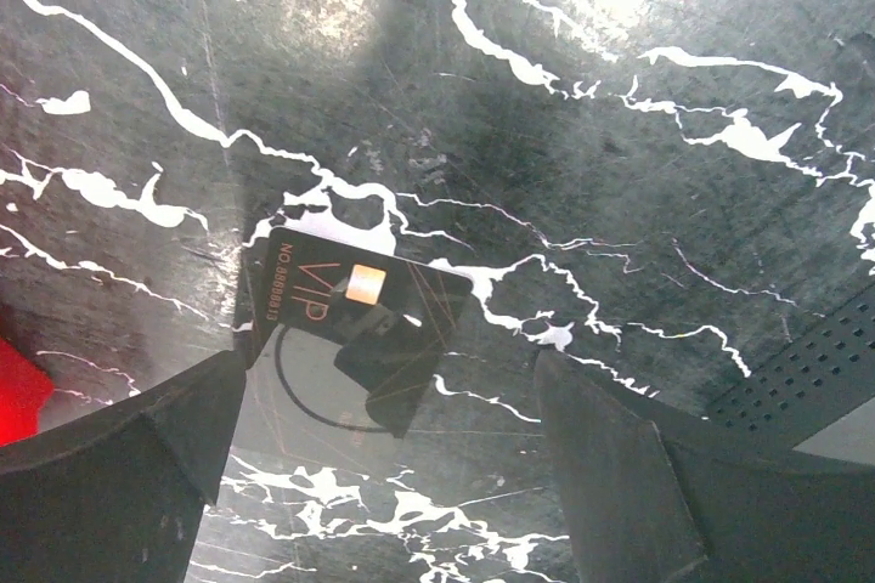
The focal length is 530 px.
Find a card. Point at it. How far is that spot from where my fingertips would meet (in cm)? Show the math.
Where the fingertips would meet: pixel (389, 364), depth ≈ 14.9 cm
Card: pixel (357, 309), depth ≈ 14.3 cm
Forward = object depth − fingertip depth = 14.3 − 14.9 = -0.6 cm
Right of the fingertips ≈ -0.8 cm
Down from the fingertips ≈ -1.6 cm
Distance = √(forward² + right² + down²) = √((-0.6)² + (-0.8)² + (-1.6)²) = 1.9 cm
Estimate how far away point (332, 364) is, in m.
0.155
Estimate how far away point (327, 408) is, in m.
0.165
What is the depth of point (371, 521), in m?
0.198
